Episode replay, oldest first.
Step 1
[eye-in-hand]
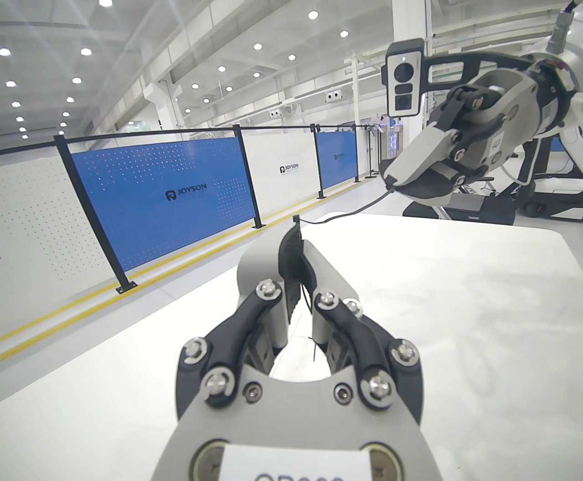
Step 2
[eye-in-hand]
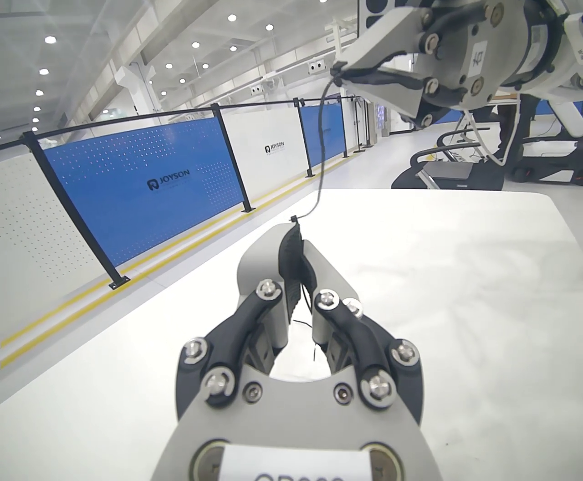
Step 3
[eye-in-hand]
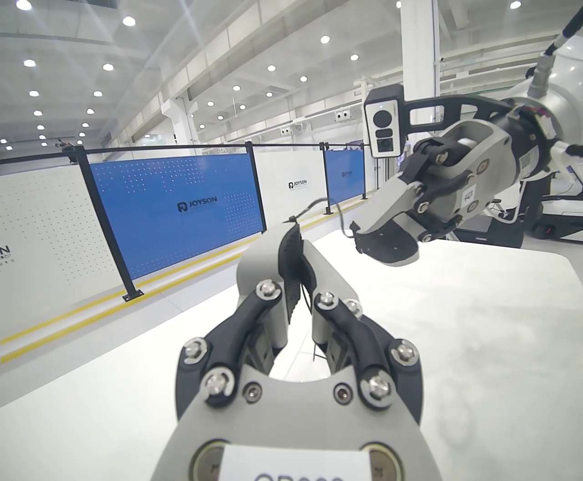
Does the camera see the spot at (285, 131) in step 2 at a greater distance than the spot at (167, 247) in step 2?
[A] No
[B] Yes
B

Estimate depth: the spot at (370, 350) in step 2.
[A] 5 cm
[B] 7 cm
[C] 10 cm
B

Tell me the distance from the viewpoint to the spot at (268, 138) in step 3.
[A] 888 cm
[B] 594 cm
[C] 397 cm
B

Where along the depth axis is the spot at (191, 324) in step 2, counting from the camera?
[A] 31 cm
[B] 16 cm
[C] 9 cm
A

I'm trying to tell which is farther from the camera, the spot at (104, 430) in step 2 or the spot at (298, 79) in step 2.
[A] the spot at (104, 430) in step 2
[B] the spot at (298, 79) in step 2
B

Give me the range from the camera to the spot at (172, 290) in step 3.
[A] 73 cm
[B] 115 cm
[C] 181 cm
C

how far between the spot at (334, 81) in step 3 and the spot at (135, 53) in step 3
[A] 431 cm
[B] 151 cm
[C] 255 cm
A

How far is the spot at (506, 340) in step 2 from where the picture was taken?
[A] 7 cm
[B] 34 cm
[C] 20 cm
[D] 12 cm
C

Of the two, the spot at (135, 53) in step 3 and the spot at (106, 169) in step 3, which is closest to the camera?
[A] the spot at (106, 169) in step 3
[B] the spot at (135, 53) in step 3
A

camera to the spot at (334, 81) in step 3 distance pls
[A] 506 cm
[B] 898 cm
A

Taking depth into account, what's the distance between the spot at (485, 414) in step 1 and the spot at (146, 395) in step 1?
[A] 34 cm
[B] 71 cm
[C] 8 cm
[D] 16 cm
A

